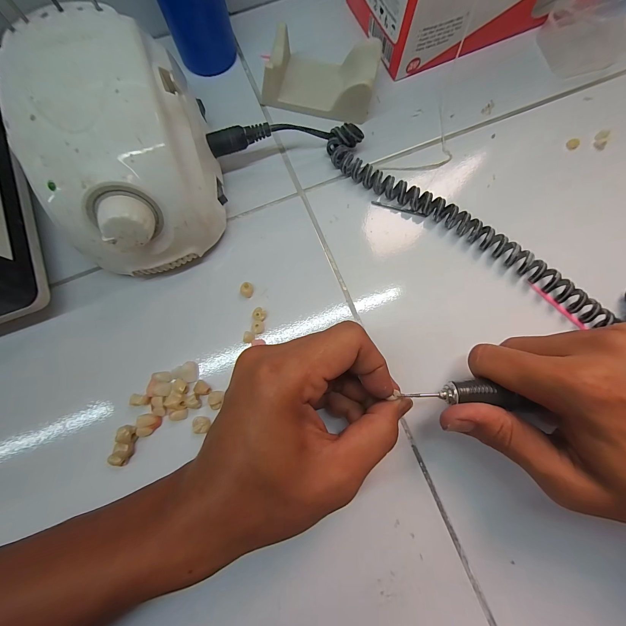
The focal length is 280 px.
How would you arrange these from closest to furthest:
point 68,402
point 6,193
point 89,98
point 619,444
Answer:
point 619,444
point 89,98
point 6,193
point 68,402

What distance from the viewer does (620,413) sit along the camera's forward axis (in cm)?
12.8

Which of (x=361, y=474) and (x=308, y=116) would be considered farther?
(x=308, y=116)

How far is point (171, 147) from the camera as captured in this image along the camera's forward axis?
16.7cm

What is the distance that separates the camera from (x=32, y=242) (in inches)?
7.87

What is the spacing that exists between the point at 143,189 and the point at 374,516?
0.251m

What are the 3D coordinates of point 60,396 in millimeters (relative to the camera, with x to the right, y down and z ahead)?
(-382, 126, 429)

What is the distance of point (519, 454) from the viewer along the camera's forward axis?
0.500 ft

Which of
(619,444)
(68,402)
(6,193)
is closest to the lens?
(619,444)

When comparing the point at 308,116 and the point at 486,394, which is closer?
the point at 486,394

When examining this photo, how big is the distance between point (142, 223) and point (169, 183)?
30 millimetres

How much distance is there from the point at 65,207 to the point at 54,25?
0.324 feet

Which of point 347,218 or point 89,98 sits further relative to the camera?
point 347,218

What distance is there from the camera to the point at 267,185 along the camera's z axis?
9.24 inches

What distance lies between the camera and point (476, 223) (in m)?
0.213

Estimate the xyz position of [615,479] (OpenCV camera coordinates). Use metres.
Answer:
(0.137, 0.075, 0.128)

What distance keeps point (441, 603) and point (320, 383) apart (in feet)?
0.576

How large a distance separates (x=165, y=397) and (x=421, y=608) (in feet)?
0.710

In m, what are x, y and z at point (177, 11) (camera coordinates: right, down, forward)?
(-0.100, -0.224, 0.211)

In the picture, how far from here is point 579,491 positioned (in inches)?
5.43

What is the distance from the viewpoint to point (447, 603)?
181 millimetres

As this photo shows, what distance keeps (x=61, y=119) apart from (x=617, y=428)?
0.313m

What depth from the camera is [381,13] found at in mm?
225
